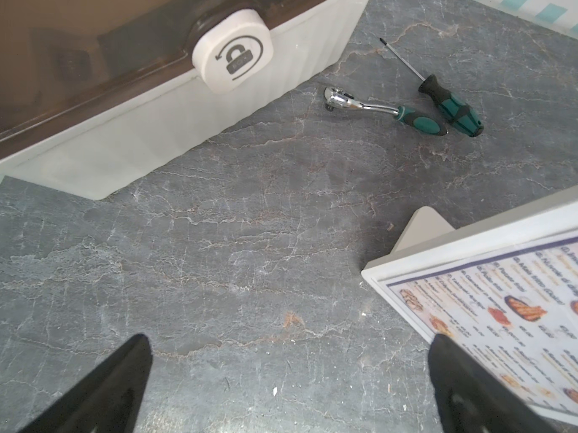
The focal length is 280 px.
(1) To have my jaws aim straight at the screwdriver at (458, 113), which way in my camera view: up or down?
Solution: up
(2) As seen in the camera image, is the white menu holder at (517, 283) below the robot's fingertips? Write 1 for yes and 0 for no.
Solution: 0
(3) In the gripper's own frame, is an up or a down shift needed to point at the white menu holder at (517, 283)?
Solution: down
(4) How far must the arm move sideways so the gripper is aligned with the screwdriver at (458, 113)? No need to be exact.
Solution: 20 cm to the right
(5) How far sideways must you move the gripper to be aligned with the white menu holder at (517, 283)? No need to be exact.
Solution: 14 cm to the right
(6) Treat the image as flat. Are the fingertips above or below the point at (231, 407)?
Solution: above
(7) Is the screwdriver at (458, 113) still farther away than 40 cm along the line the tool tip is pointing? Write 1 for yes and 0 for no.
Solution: 0
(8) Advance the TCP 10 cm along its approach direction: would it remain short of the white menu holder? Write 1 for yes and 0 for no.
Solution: 0
